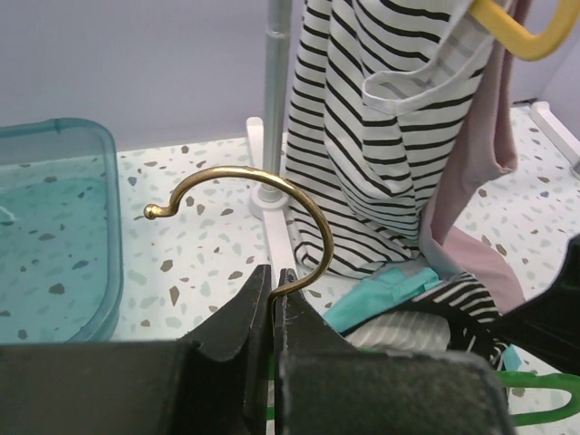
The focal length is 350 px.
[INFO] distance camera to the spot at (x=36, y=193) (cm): 52.1
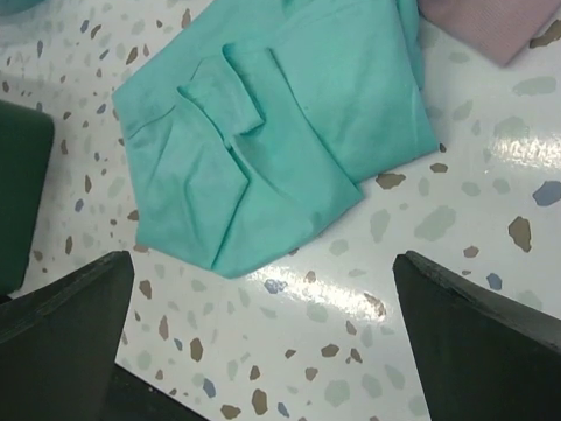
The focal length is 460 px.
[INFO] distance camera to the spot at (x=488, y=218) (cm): 26.8
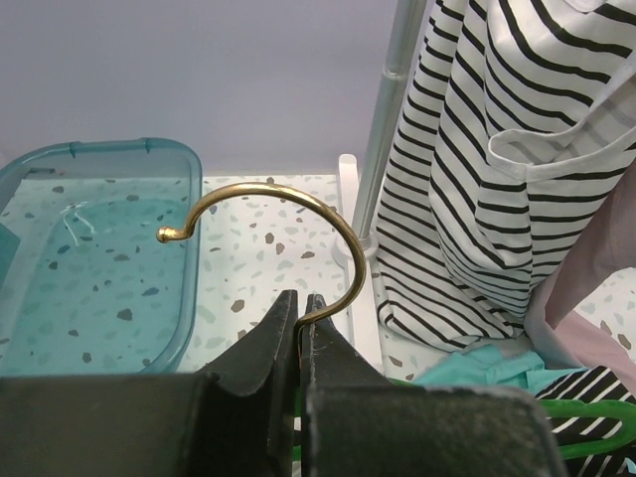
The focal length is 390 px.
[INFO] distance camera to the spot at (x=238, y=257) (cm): 51.6
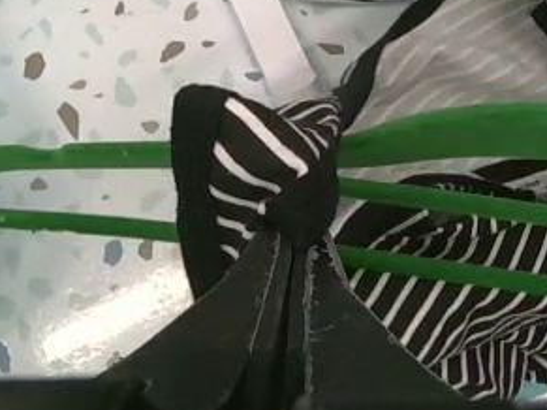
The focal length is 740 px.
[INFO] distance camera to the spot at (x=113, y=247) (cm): 46.7
